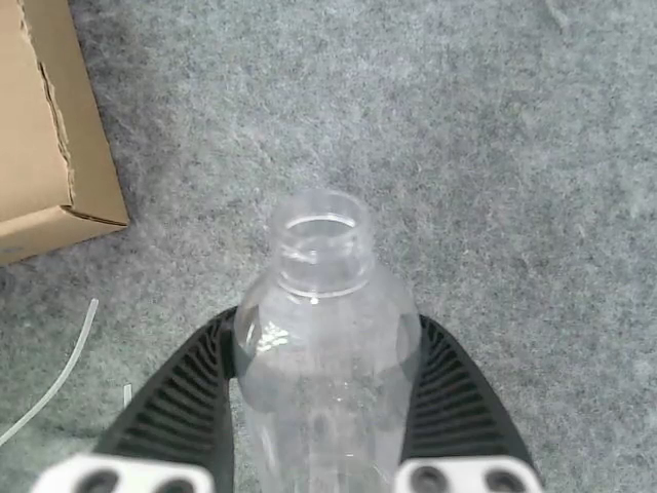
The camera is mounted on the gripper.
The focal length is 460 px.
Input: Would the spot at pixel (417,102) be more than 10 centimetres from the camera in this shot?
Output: yes
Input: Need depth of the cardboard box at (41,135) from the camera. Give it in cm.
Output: approximately 21.9 centimetres
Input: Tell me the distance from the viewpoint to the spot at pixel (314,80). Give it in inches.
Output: approximately 8.6 inches
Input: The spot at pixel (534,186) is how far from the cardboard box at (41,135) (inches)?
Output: approximately 9.2 inches
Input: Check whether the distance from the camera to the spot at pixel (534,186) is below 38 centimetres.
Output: yes
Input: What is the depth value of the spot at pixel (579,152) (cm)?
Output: approximately 21.8 centimetres
